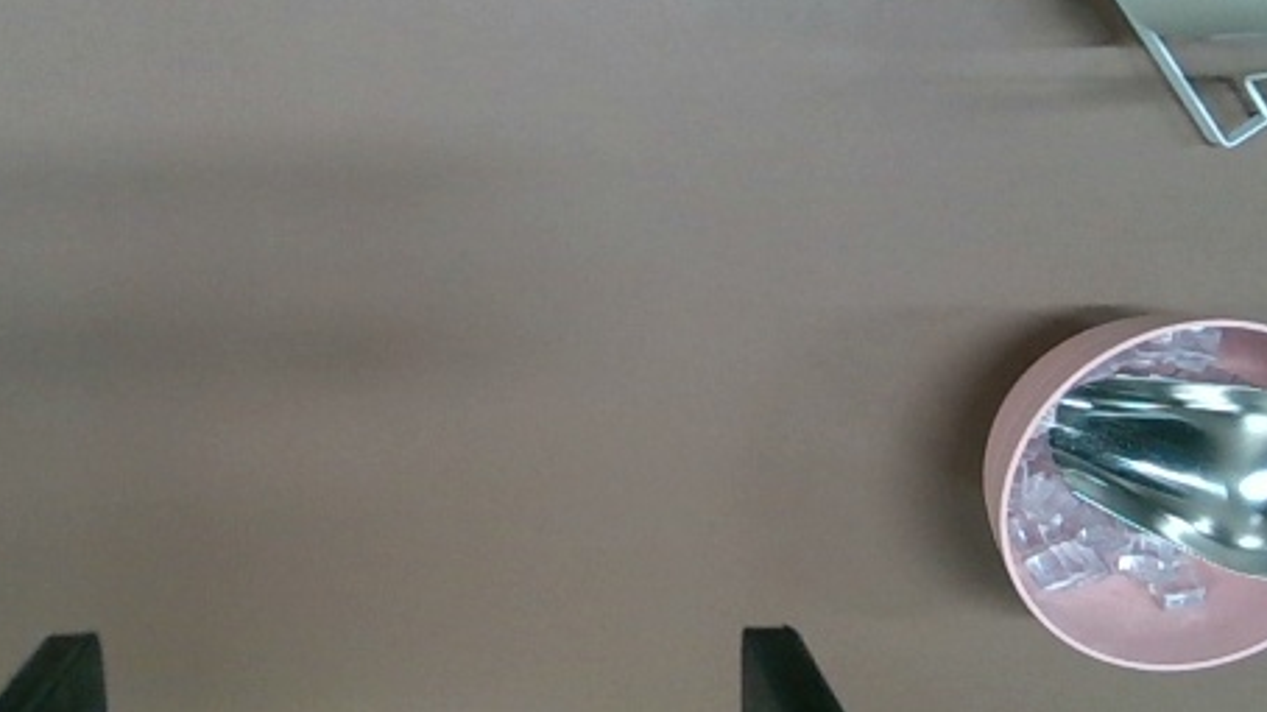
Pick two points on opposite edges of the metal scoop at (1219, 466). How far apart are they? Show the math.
Physical size ≈ 9.1 cm
Opposite edges: (1202, 554), (1235, 387)
Apparent size = √((1235 - 1202)² + (554 - 387)²) = 170 px
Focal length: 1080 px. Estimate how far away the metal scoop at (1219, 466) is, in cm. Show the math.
Depth = focal length × physical size / apparent size = 1080 × 9.1 / 170 = 57.8 cm
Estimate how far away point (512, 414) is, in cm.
64.9
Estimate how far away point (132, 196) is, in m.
0.624
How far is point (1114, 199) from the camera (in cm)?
61.2
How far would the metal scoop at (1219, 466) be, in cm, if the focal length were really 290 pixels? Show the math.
Depth = focal length × physical size / apparent size = 290 × 9.1 / 170 = 15.5 cm
